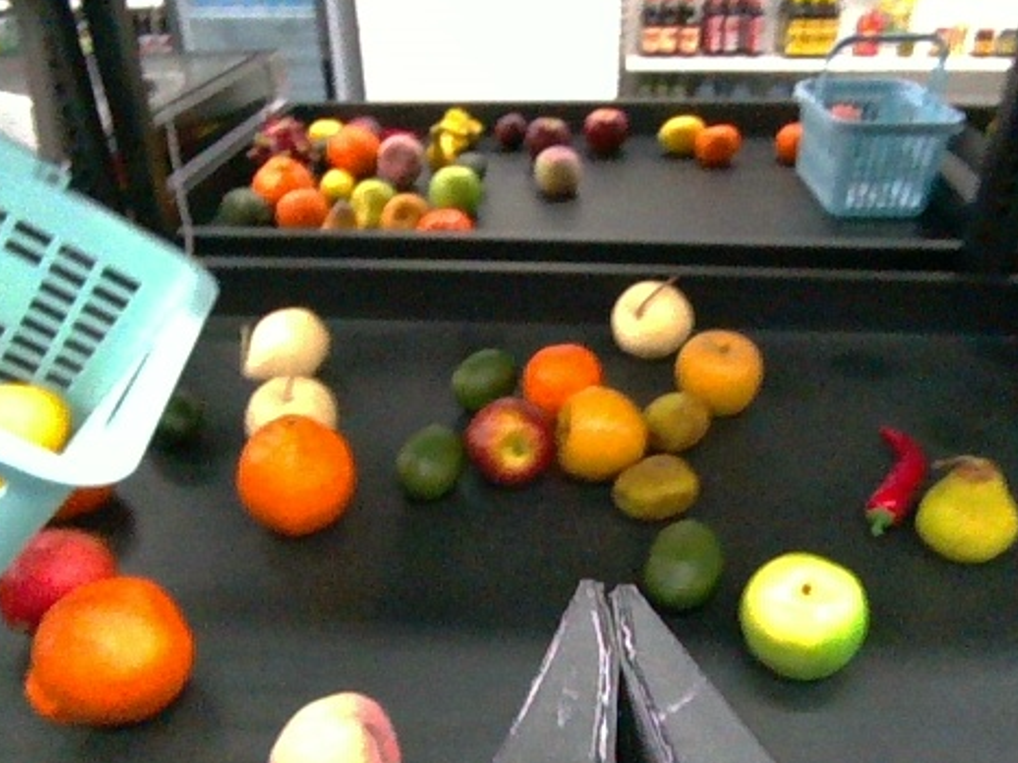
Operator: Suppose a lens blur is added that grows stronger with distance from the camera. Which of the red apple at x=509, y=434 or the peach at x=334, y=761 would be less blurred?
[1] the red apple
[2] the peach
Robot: 2
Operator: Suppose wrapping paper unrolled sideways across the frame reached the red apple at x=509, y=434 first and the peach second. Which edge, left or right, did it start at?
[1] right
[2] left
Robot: 1
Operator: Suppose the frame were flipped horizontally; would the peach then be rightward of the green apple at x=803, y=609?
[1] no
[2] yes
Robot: 2
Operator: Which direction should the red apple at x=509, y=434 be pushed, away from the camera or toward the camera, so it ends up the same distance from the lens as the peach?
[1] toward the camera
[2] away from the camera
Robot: 1
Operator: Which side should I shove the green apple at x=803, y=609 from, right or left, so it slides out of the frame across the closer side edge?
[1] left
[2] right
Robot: 1
